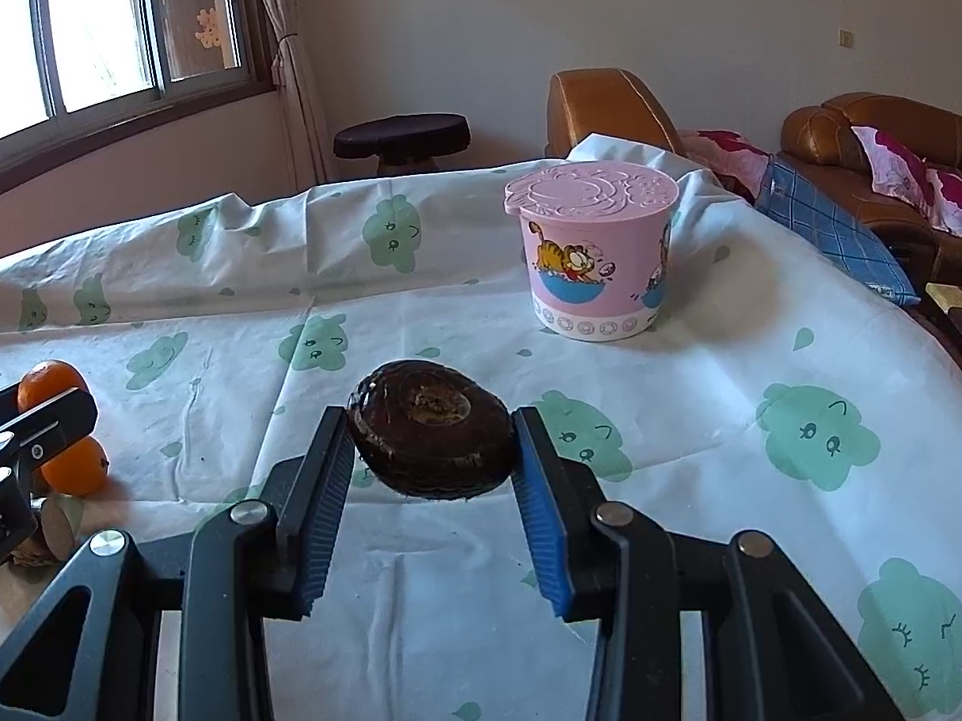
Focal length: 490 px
Counting objects from the left edge of the photo, would the pink cartoon cup be counted before the dark brown round fruit at pixel (x=436, y=436)?
Answer: no
Along a one-metre shelf, which could you line up fewer of, end to end: the dark brown round fruit at pixel (x=436, y=436) or the pink cartoon cup?
Answer: the pink cartoon cup
To stop the dark brown round fruit at pixel (x=436, y=436) from being pushed sideways into the pink cartoon cup, which side of the dark brown round fruit at pixel (x=436, y=436) should a stopper go on, left or right, as the camera sees it?
Answer: right
If you resized a life-size image of the pink cartoon cup to match the actual dimensions of the dark brown round fruit at pixel (x=436, y=436), would you be enlarging it?
Answer: no
